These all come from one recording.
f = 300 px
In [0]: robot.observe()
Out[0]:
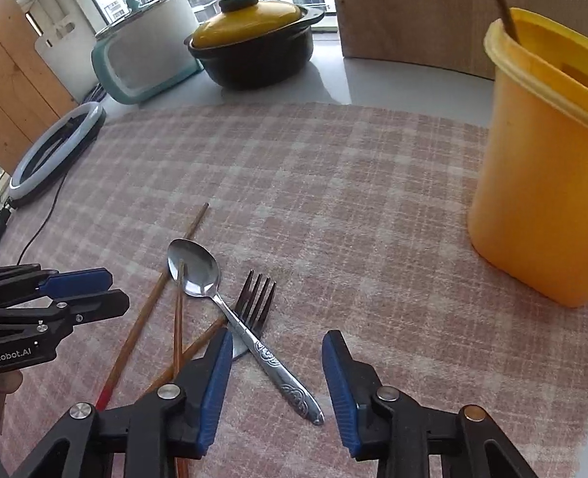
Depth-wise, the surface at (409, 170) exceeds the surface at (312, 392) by 0.069 meters.
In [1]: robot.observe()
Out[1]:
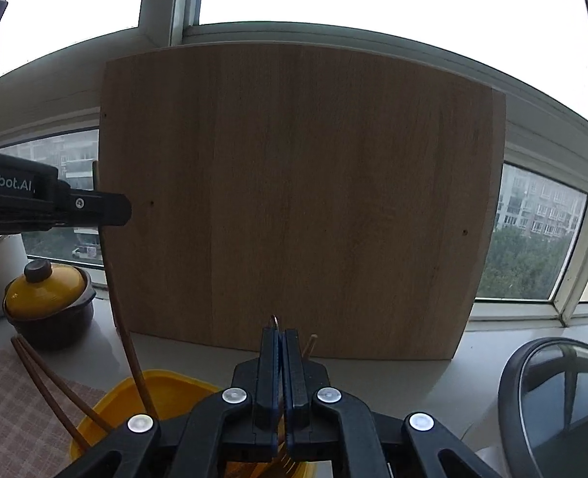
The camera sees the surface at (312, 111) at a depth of 0.322 meters.
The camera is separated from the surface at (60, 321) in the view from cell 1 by 0.314 meters.
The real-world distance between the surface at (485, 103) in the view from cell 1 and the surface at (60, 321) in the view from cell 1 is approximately 0.654 meters.
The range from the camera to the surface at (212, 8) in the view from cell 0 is 0.467 meters.
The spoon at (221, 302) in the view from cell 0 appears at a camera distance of 0.199 meters.
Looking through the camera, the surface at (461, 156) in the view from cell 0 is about 0.225 meters away.
